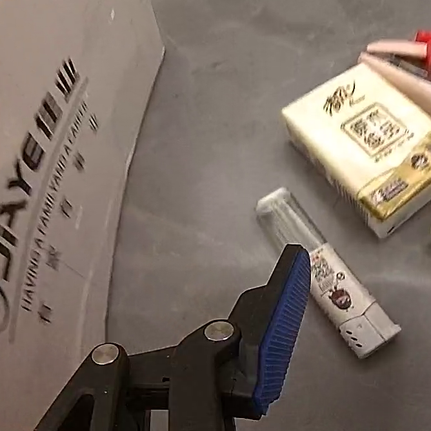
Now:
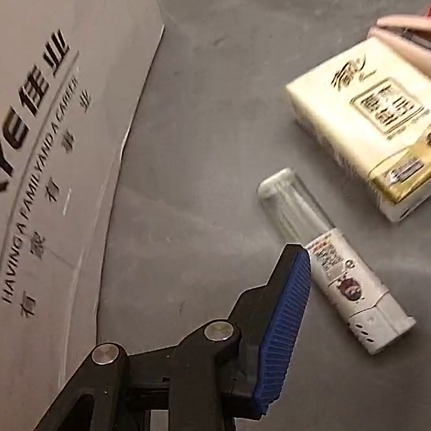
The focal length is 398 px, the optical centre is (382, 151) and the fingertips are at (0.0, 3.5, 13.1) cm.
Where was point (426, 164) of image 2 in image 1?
[410, 184]
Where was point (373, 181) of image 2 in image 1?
[362, 200]
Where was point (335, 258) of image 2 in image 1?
[327, 271]
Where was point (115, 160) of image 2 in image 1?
[121, 180]
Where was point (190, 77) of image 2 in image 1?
[190, 99]
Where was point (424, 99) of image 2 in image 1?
[409, 123]
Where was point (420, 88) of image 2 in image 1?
[406, 113]
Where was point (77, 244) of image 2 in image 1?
[88, 258]
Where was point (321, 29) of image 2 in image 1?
[314, 53]
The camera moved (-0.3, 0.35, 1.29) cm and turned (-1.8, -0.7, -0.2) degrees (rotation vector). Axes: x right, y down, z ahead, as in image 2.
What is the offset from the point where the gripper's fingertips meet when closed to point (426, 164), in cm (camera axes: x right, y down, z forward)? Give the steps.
Match in image 1: (410, 184)
Lens distortion: small
With the camera's turn undone = (410, 184) rotated by (1.8, 0.7, 0.2) degrees = (415, 172)
Shift in x = 415 - 426 = -11 px
Pixels from centre = 415 - 382 = 33 px
Depth = (focal length · move right - pixels from centre · move ahead) / shift = (398 · (-0.3) - 33 · 1.29) / (-11) = (-119.4 - 42.57) / (-11) = -161.97 / (-11) = 14.7 cm
Right of the camera = (x - centre x) · depth / focal length = (426 - 382) · 14.7 / 398 = 1.6 cm
Down from the camera = (y - centre y) · depth / focal length = (164 - 151) · 14.7 / 398 = 0.5 cm
Offset = (right, down, depth) - fingertips = (1.6, 0.5, 14.7) - (0.0, 3.5, 13.1) = (1.6, -3.0, 1.6) cm
Between the fingers? no
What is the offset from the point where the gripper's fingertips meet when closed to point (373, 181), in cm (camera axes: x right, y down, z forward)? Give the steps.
Match in image 1: (362, 200)
Lens distortion: small
With the camera's turn undone = (362, 200) rotated by (1.8, 0.7, 0.2) degrees = (367, 187)
Shift in x = 367 - 373 = -6 px, too small to triangulate
Depth by eye ≈ 14.5 cm
Right of the camera = (x - centre x) · depth / focal length = (373 - 382) · 14.5 / 398 = -0.3 cm
Down from the camera = (y - centre y) · depth / focal length = (181 - 151) · 14.5 / 398 = 1.1 cm
Offset = (right, down, depth) - fingertips = (-0.3, 1.1, 14.5) - (0.0, 3.5, 13.1) = (-0.3, -2.4, 1.4) cm
Between the fingers? no
